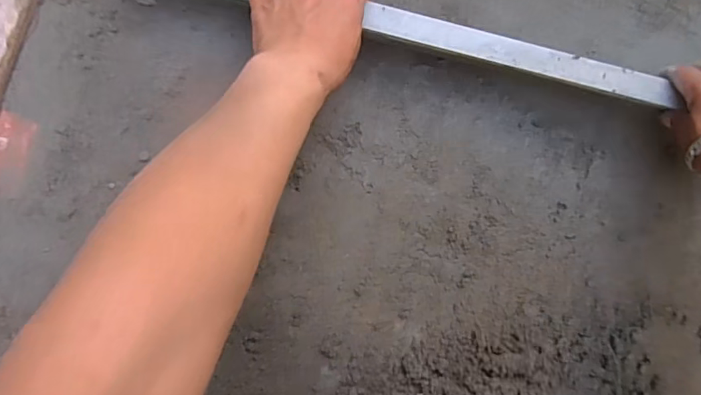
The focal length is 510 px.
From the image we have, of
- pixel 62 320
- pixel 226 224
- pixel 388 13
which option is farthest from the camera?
pixel 388 13

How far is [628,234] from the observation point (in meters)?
0.512

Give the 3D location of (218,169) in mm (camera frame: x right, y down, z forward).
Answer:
(-67, -16, 278)

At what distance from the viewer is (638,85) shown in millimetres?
448

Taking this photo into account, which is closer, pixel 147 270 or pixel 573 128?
pixel 147 270

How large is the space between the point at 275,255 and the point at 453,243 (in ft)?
0.575

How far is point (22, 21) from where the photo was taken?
0.510m

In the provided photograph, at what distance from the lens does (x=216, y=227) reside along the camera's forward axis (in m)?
0.264

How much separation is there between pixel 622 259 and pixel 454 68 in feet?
0.885

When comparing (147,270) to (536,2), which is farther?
(536,2)

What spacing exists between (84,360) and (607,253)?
478 millimetres

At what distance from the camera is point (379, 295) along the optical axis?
20.02 inches

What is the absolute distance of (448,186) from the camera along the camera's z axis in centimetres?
51.3

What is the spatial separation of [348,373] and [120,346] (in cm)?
32.4

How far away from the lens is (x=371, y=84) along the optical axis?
20.13 inches

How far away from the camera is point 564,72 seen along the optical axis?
1.470ft

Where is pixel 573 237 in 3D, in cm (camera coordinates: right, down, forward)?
(23.6, 4.1, 51.1)

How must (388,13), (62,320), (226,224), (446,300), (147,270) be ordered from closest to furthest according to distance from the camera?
(62,320), (147,270), (226,224), (388,13), (446,300)

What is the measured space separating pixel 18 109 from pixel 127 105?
0.310ft

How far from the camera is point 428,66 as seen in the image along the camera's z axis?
0.513m

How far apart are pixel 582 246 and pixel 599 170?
83 mm

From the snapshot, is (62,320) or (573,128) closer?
(62,320)

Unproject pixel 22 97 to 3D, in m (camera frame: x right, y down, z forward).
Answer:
(-0.301, -0.096, 0.515)
